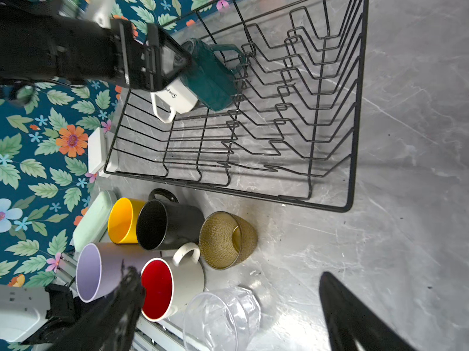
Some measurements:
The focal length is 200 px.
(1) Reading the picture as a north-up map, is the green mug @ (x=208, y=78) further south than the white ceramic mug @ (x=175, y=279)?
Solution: no
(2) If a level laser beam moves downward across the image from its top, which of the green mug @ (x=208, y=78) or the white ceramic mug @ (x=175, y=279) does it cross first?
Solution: the green mug
